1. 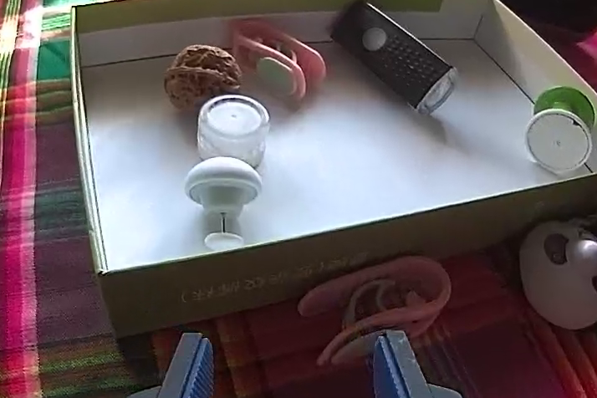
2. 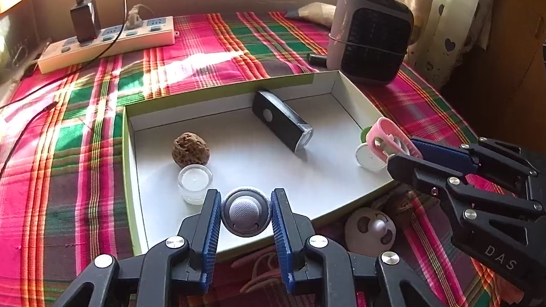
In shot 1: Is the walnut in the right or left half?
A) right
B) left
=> B
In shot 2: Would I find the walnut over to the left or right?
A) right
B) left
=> B
